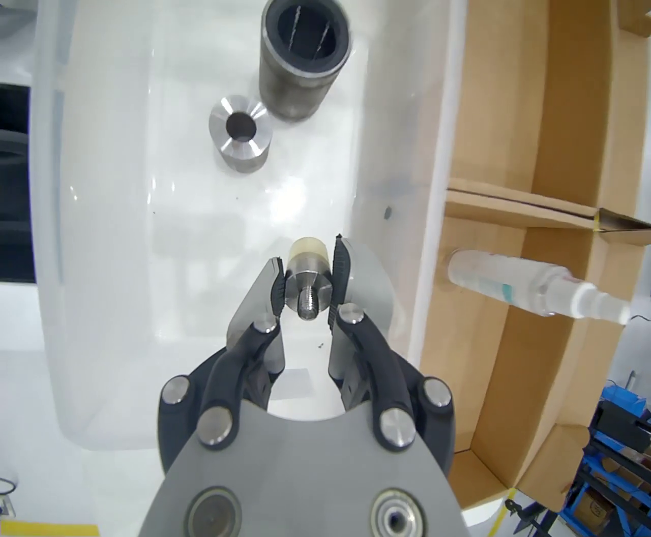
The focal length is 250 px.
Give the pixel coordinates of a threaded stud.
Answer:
(306, 291)

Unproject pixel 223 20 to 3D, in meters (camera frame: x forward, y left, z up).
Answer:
(0.172, 0.075, 0.181)

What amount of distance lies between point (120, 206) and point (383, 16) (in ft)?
0.812

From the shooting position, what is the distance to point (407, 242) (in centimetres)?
15.1

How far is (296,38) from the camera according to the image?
0.466 ft

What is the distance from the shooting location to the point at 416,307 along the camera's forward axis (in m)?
0.143

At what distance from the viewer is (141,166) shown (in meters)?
0.178

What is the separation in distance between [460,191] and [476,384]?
0.265 m

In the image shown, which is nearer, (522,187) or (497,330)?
(522,187)

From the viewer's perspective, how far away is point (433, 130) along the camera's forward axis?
0.431 ft

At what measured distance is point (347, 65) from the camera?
0.198m

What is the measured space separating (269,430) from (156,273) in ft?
0.611

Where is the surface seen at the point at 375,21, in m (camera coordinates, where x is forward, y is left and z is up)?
(0.181, -0.042, 0.187)

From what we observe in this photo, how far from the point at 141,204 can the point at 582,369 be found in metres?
0.630

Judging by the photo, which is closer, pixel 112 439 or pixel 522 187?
pixel 112 439

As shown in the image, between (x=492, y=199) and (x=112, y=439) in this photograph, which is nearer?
(x=492, y=199)

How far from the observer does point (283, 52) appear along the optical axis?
126mm

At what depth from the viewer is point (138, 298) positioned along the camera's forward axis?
194mm
